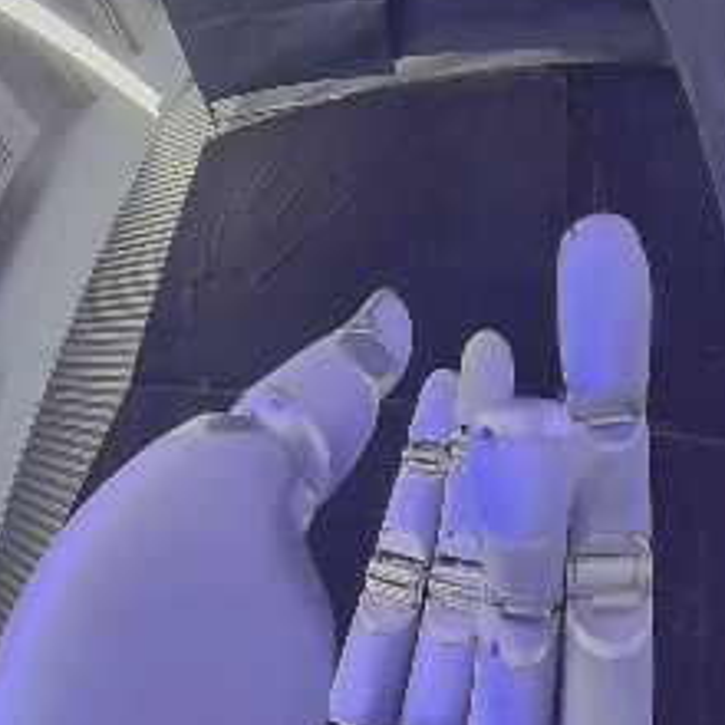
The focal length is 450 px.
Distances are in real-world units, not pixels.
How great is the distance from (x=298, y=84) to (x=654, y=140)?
3.178 ft

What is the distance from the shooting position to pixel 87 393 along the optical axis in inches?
49.10

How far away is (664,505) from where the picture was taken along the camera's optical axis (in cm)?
63.3

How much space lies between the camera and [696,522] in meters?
0.60

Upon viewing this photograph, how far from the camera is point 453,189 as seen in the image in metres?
0.96

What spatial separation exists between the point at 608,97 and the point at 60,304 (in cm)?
187.9

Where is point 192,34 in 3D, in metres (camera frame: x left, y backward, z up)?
(0.499, -1.244, 0.850)

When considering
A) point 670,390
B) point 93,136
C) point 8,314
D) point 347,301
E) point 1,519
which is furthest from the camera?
point 93,136

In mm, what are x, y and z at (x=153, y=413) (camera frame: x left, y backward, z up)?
(538, -1065, -91)

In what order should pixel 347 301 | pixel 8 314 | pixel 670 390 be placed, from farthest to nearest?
pixel 8 314, pixel 347 301, pixel 670 390

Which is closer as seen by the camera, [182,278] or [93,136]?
[182,278]

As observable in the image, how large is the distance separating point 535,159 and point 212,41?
3.252 ft

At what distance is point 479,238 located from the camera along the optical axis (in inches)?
35.02

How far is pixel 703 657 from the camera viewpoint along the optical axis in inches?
20.45

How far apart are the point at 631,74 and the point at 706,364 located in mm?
610

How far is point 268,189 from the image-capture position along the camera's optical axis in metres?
1.19

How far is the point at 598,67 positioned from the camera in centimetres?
96.8

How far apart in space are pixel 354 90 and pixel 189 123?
797mm

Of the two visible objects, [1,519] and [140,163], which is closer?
[1,519]

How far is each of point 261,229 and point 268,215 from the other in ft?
0.12

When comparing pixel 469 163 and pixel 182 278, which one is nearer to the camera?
pixel 469 163

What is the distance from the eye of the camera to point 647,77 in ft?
2.99

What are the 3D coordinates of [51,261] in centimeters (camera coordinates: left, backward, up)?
(126.8, -157.9, 39.3)
